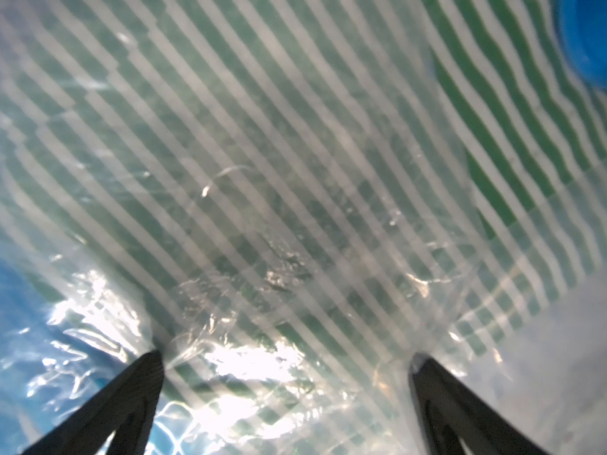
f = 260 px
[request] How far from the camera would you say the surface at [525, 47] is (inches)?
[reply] 3.9
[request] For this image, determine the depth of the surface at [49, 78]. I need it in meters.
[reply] 0.074
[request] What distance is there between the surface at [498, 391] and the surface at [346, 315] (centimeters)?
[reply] 11.7
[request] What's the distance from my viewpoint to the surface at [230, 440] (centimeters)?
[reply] 10.5
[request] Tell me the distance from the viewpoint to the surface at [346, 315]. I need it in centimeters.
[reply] 10.6
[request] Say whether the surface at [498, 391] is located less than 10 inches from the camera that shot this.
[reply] Yes.
